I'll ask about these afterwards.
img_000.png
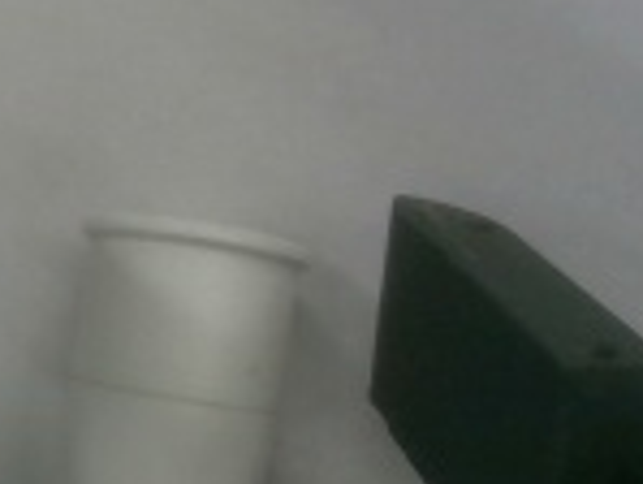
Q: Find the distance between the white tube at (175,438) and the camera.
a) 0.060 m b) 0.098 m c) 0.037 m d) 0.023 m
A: b)
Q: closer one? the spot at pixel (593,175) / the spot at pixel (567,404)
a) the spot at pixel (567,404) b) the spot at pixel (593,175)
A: a)
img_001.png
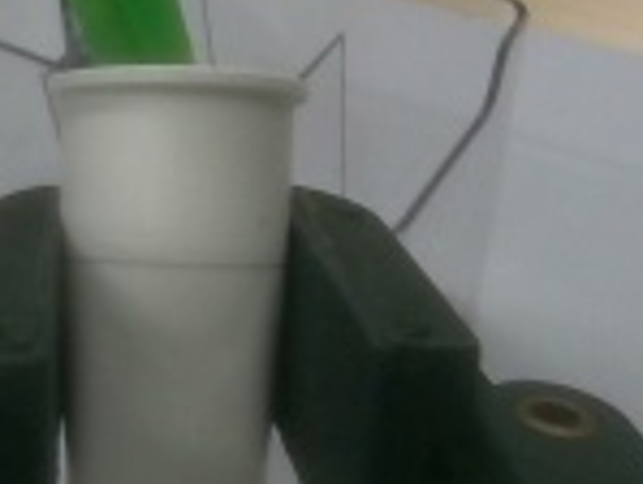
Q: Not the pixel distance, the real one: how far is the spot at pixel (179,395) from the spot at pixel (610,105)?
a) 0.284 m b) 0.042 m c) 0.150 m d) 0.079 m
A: a)
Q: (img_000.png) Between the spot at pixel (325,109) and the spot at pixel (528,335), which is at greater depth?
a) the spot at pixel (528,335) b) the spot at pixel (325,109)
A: b)
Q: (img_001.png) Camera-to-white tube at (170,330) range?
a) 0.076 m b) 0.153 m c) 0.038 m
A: a)
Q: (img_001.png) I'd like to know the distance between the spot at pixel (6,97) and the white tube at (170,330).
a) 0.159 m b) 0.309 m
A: a)
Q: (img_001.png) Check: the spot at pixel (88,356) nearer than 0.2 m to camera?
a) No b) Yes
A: b)
